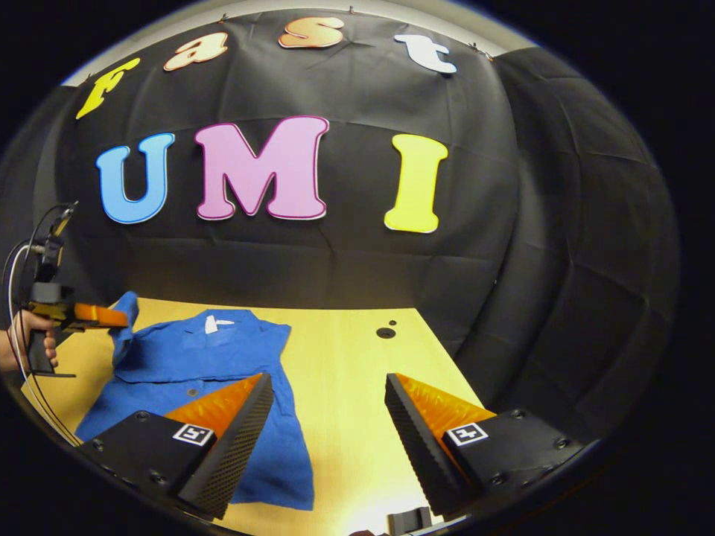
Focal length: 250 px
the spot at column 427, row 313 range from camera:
86.7 cm
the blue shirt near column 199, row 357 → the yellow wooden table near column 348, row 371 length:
35.9 cm
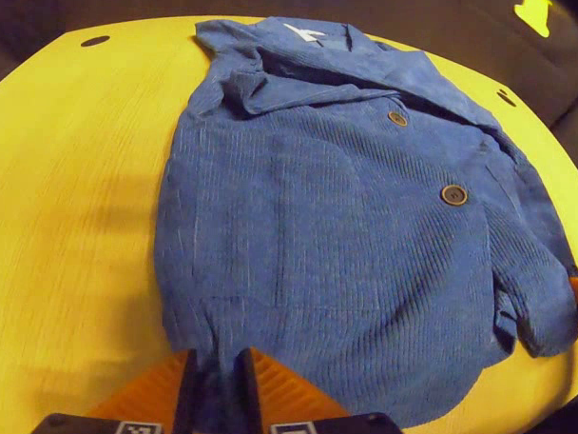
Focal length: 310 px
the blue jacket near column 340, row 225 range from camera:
18.4 cm
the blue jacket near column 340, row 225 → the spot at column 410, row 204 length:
5.8 cm
